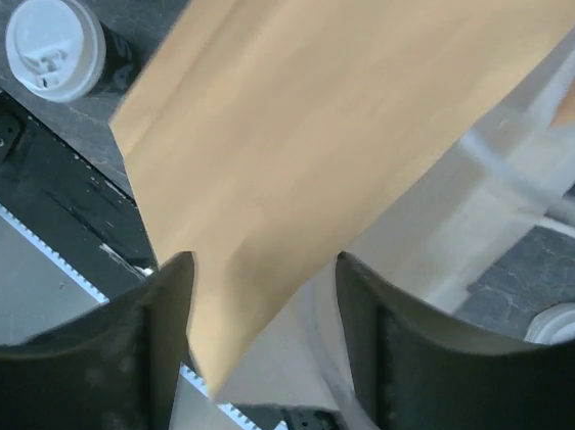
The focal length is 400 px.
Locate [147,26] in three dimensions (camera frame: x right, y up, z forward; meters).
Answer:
(-0.147, 0.199, 0.408)

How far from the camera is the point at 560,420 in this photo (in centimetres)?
4.2

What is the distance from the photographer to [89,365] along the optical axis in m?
0.060

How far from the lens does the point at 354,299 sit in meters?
0.117

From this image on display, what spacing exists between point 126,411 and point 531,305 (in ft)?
1.332

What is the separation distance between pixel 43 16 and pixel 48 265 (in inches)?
11.40

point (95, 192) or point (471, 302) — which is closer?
point (471, 302)

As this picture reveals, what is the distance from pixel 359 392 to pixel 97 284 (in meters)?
0.431

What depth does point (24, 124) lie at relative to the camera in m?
0.451

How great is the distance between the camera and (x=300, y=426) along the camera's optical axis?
44.3 cm

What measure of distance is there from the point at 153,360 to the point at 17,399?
4.7 centimetres

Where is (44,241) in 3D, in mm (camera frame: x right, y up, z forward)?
(-295, -32, 470)

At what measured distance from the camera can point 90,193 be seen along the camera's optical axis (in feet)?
1.477

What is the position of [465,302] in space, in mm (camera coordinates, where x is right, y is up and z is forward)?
(171, -85, 394)

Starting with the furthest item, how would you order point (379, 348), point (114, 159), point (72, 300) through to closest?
point (72, 300)
point (114, 159)
point (379, 348)

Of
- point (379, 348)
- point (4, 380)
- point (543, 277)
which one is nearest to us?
point (4, 380)

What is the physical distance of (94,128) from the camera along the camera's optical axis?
1.436ft

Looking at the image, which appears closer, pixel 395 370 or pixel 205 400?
pixel 395 370

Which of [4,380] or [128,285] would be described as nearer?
[4,380]

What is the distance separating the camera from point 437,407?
63 millimetres

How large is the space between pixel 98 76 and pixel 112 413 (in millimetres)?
342

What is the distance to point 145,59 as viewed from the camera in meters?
0.415

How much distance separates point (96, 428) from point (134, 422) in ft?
0.055
